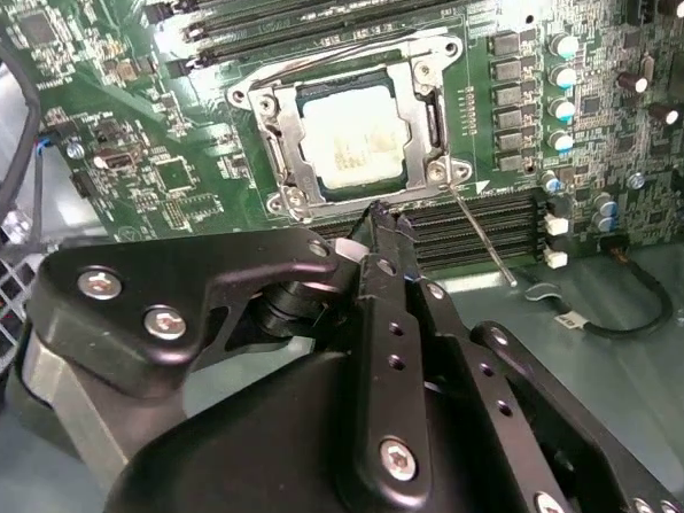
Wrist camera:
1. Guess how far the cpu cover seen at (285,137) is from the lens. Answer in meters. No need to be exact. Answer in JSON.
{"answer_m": 0.21}
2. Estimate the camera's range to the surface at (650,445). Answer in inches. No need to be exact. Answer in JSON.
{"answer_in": 6}
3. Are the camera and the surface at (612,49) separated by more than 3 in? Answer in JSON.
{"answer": true}
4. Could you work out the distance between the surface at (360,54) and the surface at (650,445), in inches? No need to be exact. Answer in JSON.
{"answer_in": 7}
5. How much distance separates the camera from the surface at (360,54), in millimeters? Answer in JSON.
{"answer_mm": 190}
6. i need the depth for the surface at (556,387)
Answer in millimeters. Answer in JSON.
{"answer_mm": 103}
